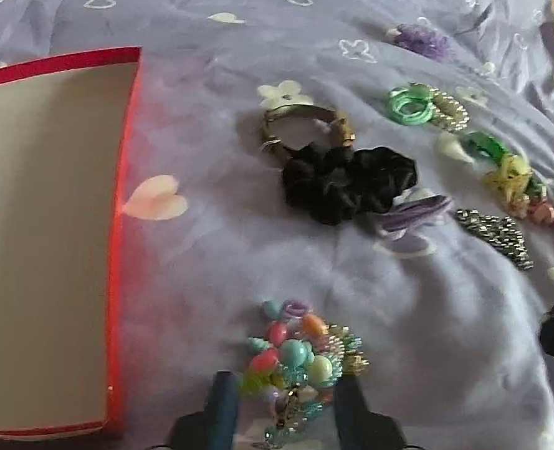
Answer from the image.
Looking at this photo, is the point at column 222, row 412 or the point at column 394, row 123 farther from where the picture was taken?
point at column 394, row 123
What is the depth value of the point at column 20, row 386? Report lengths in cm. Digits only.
13.0
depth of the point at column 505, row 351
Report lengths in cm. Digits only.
16.3
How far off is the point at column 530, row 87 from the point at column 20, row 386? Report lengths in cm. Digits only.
85.6
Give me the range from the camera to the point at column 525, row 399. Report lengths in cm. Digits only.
14.1
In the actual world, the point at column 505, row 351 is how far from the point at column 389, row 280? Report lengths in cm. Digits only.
7.3
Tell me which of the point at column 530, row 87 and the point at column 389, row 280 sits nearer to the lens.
point at column 389, row 280
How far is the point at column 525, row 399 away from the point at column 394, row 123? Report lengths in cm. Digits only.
23.5
